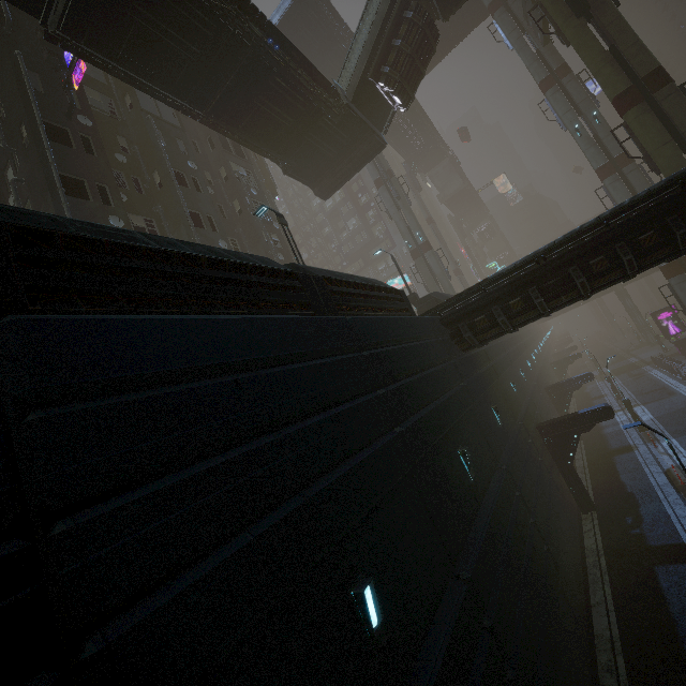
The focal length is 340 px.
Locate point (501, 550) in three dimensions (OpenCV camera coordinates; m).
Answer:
(3.99, 5.24, 8.66)

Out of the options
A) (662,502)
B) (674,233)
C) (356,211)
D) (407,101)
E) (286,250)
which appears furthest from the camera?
(356,211)

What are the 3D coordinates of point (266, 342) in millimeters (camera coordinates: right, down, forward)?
(-1227, -9, 5492)

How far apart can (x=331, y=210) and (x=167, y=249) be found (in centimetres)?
6034

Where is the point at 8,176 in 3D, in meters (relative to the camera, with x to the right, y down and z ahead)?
(-16.69, -8.31, 17.09)

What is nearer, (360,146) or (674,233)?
(674,233)

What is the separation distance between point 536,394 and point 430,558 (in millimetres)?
21552

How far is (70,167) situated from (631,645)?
27.7 meters

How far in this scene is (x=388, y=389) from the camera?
26.0 ft

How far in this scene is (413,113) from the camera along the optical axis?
1753 inches

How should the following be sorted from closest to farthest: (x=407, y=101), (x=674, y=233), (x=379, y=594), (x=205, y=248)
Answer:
(x=379, y=594) < (x=205, y=248) < (x=674, y=233) < (x=407, y=101)

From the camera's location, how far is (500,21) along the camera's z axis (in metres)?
30.0

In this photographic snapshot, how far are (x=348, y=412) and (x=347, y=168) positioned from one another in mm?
23029

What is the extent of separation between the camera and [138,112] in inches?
823

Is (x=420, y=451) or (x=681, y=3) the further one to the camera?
(x=681, y=3)

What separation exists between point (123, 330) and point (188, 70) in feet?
55.7

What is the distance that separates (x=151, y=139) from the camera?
20469mm

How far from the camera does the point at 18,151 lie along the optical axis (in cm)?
1576

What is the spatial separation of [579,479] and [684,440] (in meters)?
8.99

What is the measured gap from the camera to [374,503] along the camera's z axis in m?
5.83

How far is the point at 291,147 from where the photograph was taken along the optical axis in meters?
21.5

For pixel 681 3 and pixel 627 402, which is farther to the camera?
pixel 681 3

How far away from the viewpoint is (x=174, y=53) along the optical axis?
14.3m
